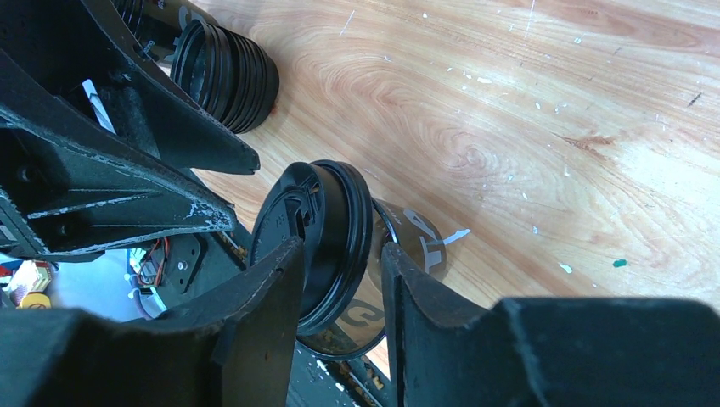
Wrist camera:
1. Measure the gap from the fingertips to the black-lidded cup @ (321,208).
2.0 cm.
